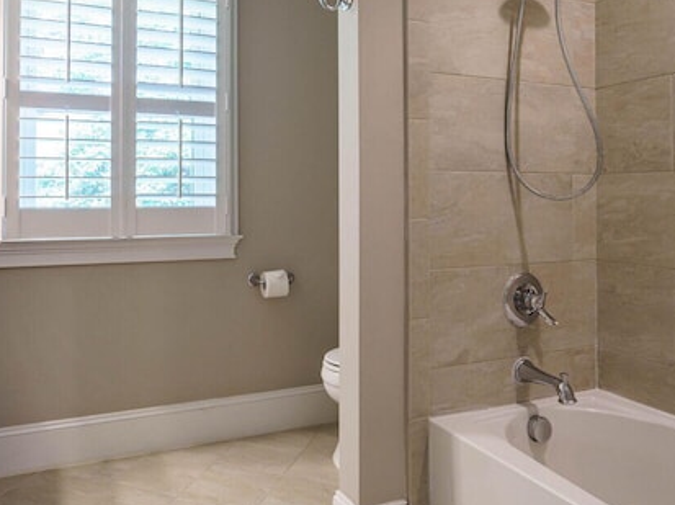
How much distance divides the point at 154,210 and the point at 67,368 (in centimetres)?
76

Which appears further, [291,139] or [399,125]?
[291,139]

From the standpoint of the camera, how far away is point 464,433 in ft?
5.71

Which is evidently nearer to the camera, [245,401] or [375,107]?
[375,107]

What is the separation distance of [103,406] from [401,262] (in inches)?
59.1

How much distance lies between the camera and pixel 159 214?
2439 millimetres

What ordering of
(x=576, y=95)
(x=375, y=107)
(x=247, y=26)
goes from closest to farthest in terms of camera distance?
1. (x=375, y=107)
2. (x=576, y=95)
3. (x=247, y=26)

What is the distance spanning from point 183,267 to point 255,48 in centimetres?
107

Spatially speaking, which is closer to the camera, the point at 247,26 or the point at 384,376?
the point at 384,376

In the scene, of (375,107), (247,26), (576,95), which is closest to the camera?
(375,107)

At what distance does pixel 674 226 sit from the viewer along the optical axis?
6.19 ft

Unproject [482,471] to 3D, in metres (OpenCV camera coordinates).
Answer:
(0.38, 0.58, 1.63)

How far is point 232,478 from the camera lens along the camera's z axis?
2.30 metres

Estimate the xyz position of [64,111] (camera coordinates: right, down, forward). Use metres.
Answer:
(-1.12, -0.57, 2.21)

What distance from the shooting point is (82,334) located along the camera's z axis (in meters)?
2.34

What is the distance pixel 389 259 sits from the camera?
5.69 ft

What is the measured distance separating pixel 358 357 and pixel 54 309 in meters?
1.36

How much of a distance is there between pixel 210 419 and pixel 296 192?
1.14 m

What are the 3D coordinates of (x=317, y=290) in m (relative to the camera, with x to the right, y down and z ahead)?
(-0.11, 0.18, 2.88)

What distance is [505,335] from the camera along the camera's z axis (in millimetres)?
1947

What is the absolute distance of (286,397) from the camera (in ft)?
9.18

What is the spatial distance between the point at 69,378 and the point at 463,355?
1595mm

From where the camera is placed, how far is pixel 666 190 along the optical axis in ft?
6.23
